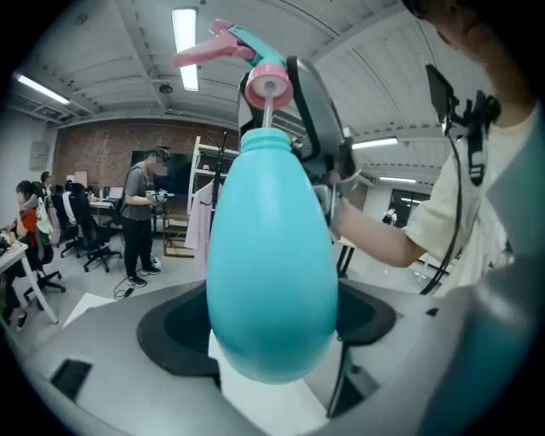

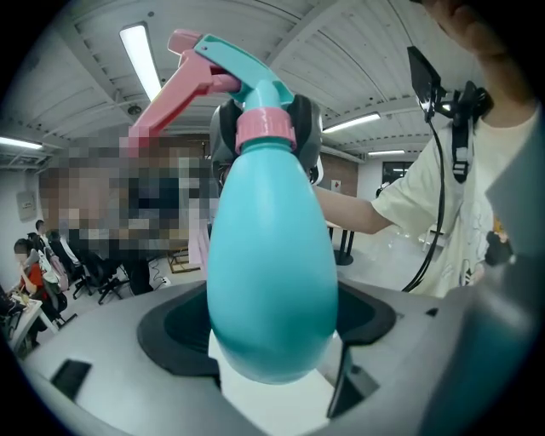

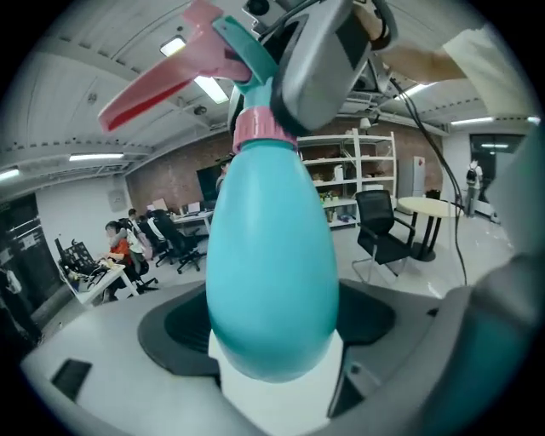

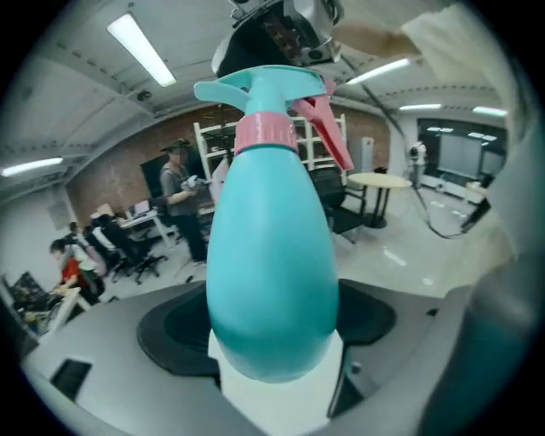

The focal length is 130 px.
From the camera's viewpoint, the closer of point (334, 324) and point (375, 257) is point (334, 324).
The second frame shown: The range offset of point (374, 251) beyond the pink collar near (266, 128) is 230.5 cm.
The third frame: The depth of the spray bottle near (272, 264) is 5.3 cm.
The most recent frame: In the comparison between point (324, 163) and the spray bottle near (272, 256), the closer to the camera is the spray bottle near (272, 256).
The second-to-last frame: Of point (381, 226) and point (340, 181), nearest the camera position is point (381, 226).
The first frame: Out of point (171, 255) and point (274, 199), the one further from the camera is point (171, 255).
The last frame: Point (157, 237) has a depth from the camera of 259.6 cm.
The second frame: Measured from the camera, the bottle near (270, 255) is 6.0 cm away.
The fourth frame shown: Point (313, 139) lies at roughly 234.3 cm from the camera.
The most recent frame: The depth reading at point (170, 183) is 107.9 cm.
